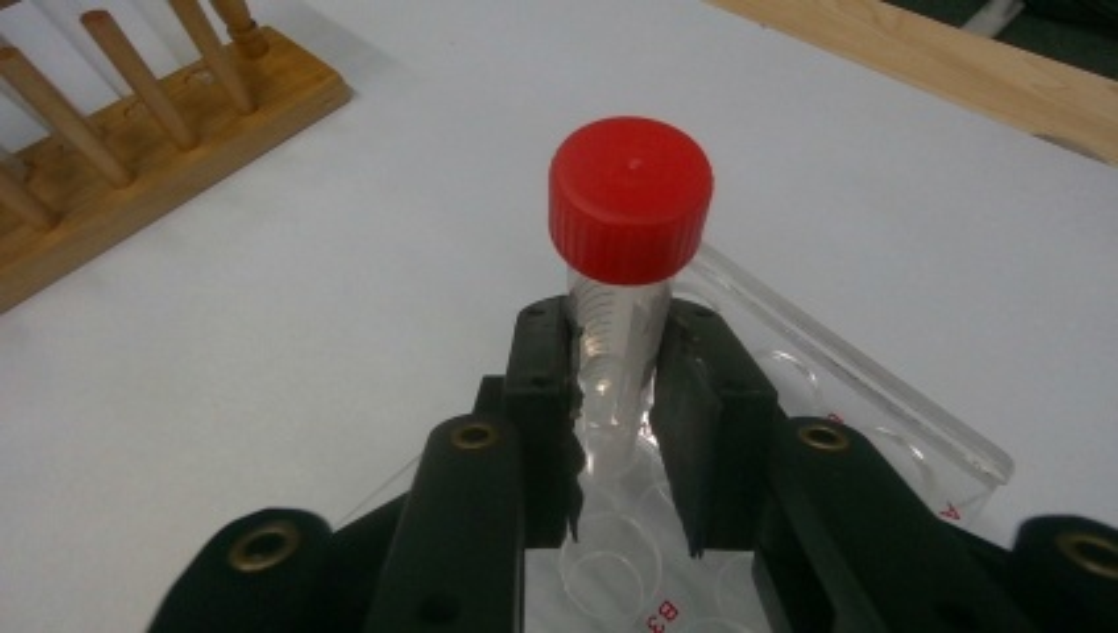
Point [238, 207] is 0mm above the table.
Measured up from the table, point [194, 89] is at 16mm.
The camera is 176mm above the table.
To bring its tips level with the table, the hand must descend 78mm.
